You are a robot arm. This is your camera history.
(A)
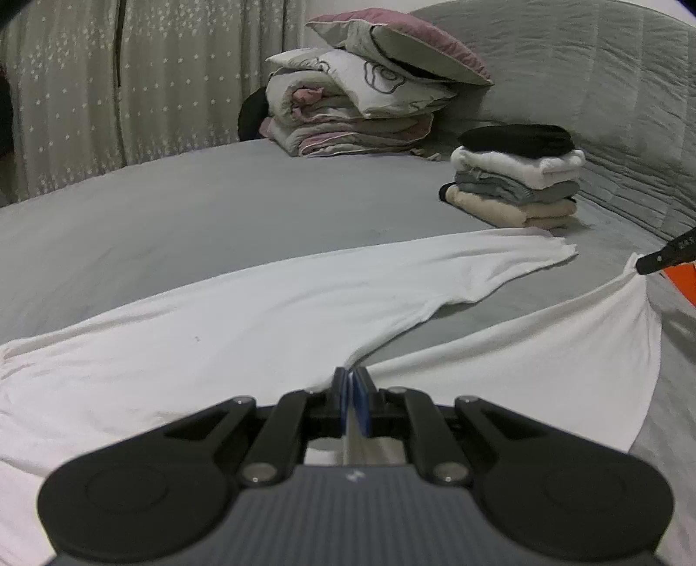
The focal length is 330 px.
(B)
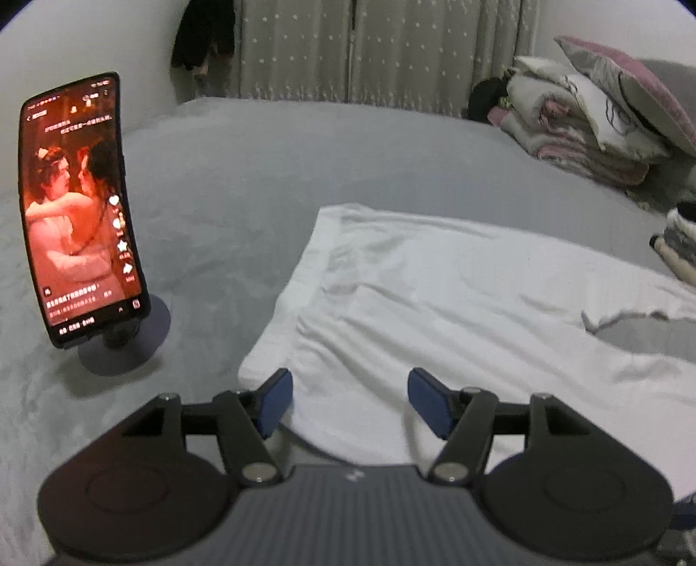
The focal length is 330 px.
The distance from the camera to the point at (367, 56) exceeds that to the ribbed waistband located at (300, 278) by 63 inches.
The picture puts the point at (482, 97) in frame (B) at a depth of 62 inches.
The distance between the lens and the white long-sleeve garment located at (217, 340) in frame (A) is 9 inches.
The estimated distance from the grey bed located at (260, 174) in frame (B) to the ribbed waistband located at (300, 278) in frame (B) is 11 inches.
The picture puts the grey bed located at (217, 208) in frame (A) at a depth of 19 inches.
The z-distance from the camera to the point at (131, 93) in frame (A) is 58 inches.
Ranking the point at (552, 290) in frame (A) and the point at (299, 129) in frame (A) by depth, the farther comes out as the point at (299, 129) in frame (A).
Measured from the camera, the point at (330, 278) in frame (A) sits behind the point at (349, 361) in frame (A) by 3 inches.
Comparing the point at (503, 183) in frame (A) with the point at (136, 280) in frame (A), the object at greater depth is the point at (503, 183) in frame (A).
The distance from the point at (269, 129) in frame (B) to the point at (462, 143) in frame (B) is 21 inches.
